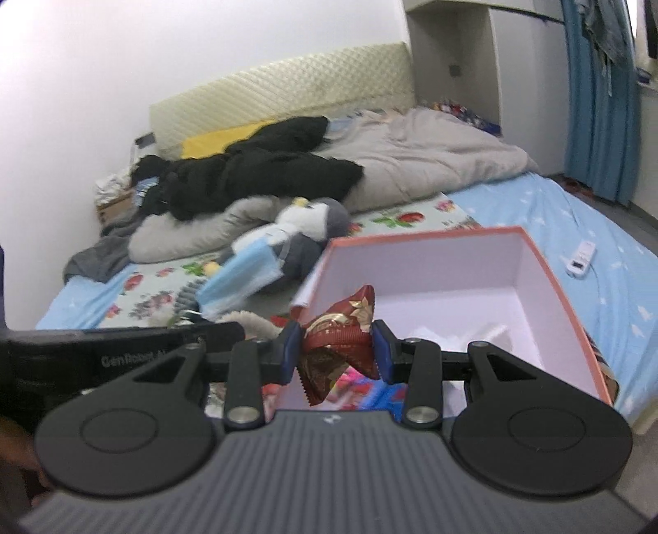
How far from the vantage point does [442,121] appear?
3.720 feet

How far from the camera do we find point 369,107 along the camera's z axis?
184.8 cm

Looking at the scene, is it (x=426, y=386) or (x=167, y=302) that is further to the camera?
(x=167, y=302)

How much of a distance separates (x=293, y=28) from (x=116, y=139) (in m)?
1.49

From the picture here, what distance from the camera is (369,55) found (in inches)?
66.30

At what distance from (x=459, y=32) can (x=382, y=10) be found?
1.830ft

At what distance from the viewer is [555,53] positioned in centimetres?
132.9

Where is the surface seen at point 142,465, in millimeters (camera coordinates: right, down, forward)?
(-36, 40, 39)

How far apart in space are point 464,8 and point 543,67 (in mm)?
667

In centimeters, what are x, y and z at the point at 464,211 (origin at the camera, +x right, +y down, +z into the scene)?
(32.6, -10.9, 70.5)

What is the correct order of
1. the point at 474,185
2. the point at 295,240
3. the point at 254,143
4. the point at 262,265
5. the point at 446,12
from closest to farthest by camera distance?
the point at 262,265 → the point at 295,240 → the point at 474,185 → the point at 254,143 → the point at 446,12

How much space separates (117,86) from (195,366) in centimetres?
245.3

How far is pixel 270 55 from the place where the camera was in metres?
1.68

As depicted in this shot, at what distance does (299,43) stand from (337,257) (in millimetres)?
1850

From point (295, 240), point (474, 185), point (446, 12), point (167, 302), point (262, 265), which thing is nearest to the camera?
point (262, 265)

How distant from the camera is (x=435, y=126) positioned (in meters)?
1.11

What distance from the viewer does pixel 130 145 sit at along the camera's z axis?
180.0 cm

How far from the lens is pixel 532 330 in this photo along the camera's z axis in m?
0.37

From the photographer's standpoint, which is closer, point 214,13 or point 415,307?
point 415,307

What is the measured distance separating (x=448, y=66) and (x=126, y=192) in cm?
237.8

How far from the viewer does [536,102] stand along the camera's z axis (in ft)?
5.02

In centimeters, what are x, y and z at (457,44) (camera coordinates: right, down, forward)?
(89.0, -152.0, 168.2)

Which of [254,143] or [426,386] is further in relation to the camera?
[254,143]
